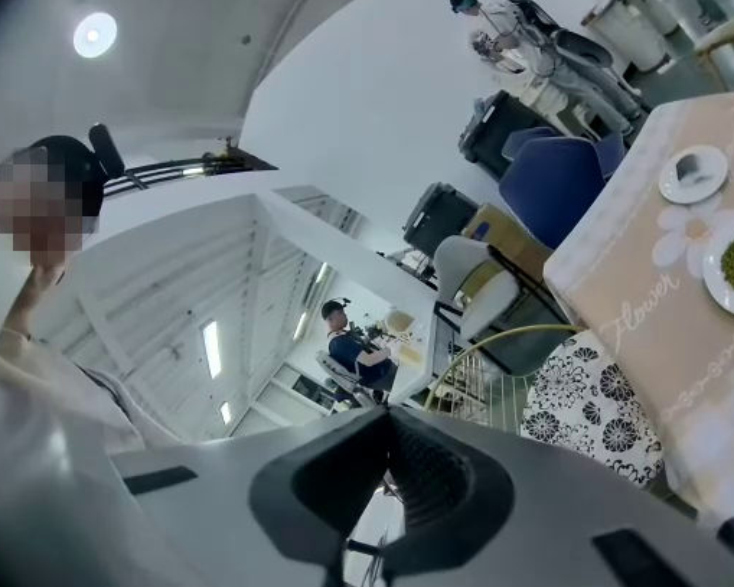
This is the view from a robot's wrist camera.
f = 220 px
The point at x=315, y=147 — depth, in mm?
Maybe 2339 millimeters.
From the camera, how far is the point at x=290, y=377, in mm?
4568 millimeters or so.
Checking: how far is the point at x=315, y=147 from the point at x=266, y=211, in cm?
Roughly 106.6 centimeters.
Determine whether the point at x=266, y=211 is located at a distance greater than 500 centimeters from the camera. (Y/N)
N
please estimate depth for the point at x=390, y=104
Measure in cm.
I'd say 184.8 centimeters.
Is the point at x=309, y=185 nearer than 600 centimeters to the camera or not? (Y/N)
Y
